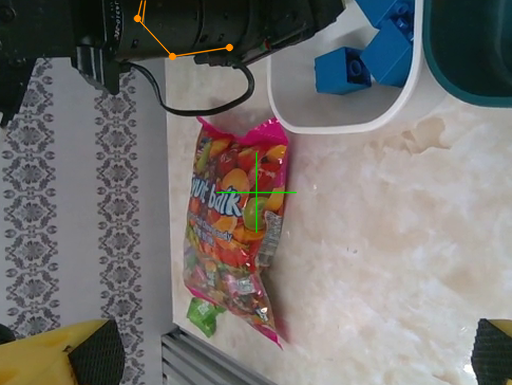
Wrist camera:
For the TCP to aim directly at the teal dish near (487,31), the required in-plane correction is 13.2 centimetres to the right and 4.3 centimetres up.
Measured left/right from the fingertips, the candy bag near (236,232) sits 6.5 centimetres to the left.
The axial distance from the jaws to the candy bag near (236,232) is 31.1 centimetres.
